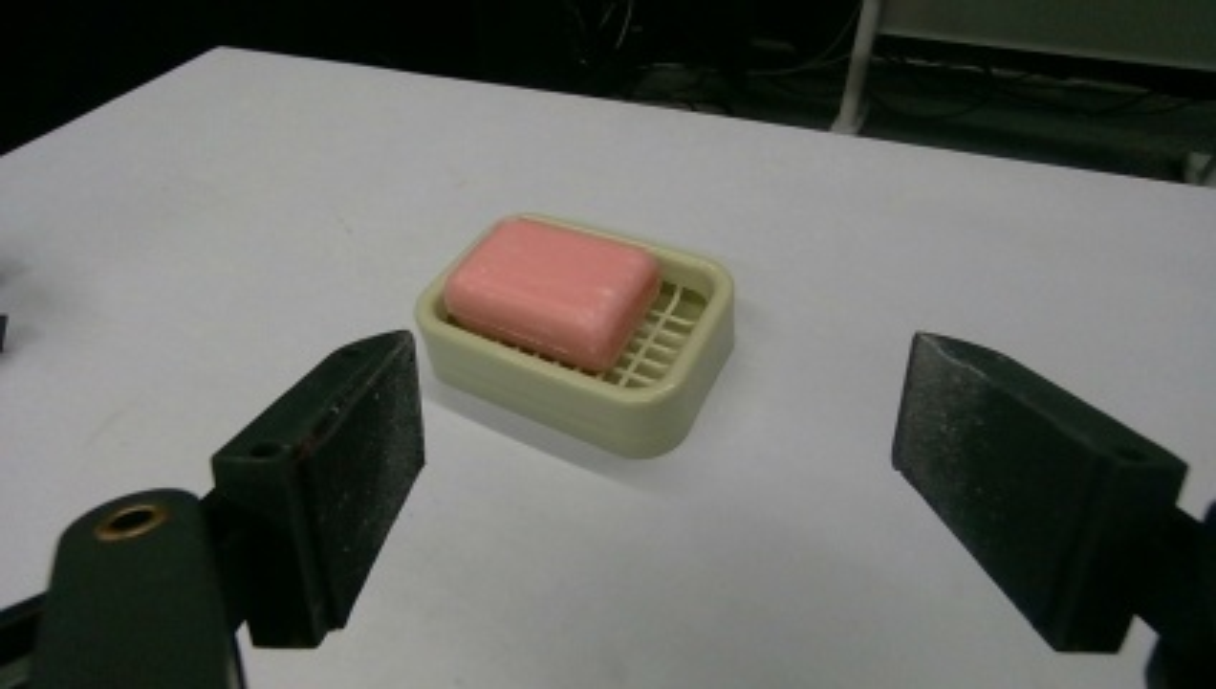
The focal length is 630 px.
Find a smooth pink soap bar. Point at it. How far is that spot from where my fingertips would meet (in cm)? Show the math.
Where the fingertips would meet: at (656, 380), depth: about 11.2 cm
Smooth pink soap bar: at (552, 288), depth: about 24.4 cm
Ahead = object depth - fingertip depth = 24.4 - 11.2 = 13.2 cm
Right of the fingertips: about -3.0 cm
Down from the fingertips: about -2.8 cm
Distance = sqrt(ahead^2 + right^2 + down^2) = sqrt(13.2^2 + (-3.0)^2 + (-2.8)^2) = 13.8 cm
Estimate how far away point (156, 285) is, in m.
0.343
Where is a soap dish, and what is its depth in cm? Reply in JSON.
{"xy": [626, 409], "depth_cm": 22.1}
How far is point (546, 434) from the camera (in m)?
0.251
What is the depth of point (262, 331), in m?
0.309
